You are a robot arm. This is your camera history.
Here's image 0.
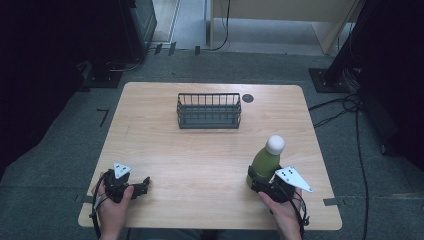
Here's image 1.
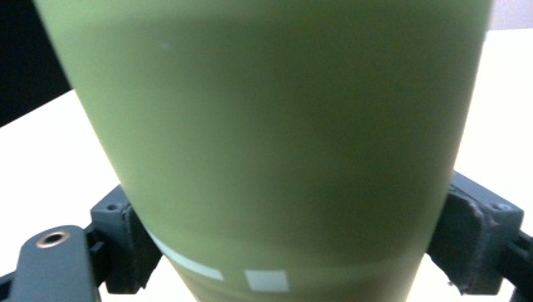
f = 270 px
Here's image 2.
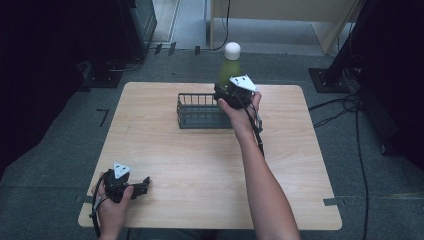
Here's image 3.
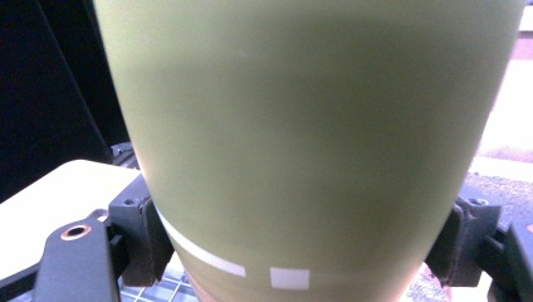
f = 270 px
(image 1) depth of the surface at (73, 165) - 0.340 metres.
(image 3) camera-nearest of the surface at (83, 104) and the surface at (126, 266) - The surface at (126, 266).
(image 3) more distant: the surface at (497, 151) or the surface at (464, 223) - The surface at (497, 151).
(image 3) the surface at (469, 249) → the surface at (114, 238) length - 0.090 metres.
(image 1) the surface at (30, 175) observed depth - 0.344 metres.
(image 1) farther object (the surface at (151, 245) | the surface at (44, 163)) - The surface at (44, 163).
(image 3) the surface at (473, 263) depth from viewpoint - 0.071 metres.
